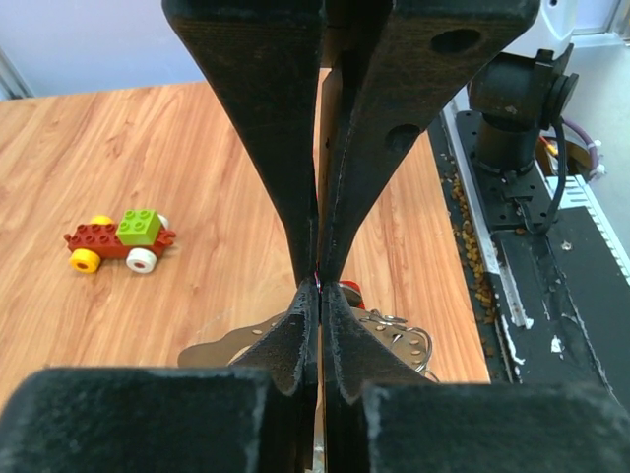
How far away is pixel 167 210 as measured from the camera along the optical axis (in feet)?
1.653

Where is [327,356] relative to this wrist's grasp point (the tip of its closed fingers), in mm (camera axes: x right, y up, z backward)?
(0, -5, 64)

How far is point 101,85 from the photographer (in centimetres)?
77.5

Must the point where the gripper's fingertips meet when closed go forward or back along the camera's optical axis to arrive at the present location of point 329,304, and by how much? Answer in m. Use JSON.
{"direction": "back", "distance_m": 0.030}

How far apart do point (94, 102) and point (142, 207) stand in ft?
0.960

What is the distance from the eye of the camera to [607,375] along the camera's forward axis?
0.319 m

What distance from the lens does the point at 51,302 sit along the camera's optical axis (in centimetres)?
43.6

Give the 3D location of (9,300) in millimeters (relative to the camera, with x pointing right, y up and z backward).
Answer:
(-316, -66, -444)

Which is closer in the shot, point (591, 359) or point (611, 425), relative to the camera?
point (611, 425)

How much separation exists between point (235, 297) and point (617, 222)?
15.15 inches

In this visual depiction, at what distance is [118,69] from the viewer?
749mm

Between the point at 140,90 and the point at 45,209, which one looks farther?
the point at 140,90

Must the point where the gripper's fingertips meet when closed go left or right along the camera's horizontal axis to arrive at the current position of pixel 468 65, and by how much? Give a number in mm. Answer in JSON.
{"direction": "right", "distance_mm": 25}

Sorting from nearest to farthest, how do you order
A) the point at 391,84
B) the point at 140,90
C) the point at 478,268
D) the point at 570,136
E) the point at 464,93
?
the point at 391,84 → the point at 478,268 → the point at 570,136 → the point at 464,93 → the point at 140,90

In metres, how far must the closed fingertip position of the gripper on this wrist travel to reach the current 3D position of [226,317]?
0.270

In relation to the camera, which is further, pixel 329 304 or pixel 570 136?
pixel 570 136

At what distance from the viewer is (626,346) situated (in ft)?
1.088

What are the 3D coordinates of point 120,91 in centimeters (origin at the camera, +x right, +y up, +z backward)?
(-31.8, 23.8, -70.4)

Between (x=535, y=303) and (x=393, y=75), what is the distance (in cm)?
35.5

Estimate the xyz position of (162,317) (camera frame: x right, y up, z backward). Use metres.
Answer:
(-0.145, -0.077, -0.407)

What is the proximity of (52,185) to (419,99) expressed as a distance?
600 mm

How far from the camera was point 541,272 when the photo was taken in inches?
15.26

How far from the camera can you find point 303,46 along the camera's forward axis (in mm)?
66

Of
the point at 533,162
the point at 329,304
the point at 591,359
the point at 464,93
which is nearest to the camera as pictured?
the point at 329,304

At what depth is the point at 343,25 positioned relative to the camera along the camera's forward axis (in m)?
0.093

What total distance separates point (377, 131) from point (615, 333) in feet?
1.158

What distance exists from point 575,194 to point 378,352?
1.467ft
